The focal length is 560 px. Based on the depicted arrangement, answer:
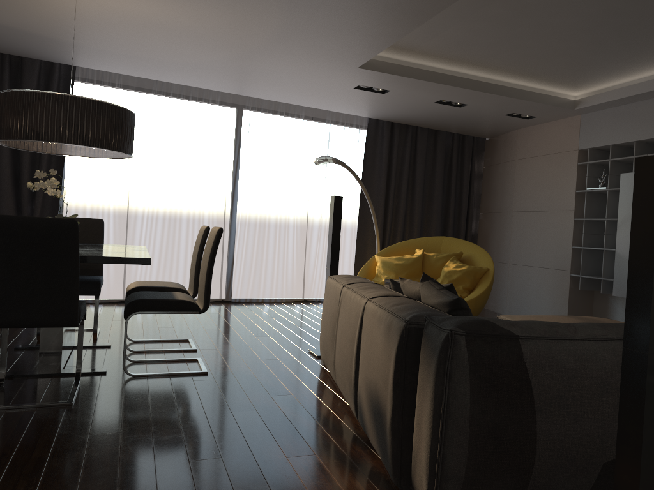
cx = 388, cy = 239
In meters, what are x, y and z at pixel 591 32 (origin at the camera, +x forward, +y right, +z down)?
(4.45, 1.60, -1.64)

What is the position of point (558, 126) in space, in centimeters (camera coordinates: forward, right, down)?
(678, 205, -137)

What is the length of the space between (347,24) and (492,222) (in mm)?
4573

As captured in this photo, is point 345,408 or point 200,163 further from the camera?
point 200,163

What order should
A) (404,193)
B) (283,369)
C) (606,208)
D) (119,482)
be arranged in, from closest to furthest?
(119,482) < (283,369) < (606,208) < (404,193)

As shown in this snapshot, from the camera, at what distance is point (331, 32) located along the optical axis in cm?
430

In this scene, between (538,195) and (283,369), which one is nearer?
(283,369)

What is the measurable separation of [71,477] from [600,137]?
225 inches

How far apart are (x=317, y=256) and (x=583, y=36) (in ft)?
14.6

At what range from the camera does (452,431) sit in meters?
1.87

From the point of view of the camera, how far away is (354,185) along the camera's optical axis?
780cm

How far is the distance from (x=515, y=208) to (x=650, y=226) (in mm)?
5890

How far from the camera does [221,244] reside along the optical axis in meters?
6.97

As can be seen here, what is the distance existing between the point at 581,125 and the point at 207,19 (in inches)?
166

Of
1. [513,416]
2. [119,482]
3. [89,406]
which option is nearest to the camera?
[513,416]

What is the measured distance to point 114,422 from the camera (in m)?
2.71

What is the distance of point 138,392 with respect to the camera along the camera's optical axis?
10.5ft

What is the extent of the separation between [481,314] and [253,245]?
3124mm

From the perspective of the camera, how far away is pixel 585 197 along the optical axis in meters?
6.30

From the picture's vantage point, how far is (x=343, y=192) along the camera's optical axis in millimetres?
7775

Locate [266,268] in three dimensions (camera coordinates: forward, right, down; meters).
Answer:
(7.31, -1.60, 0.38)

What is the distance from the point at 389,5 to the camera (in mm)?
3713

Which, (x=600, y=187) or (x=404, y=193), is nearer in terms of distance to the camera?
(x=600, y=187)
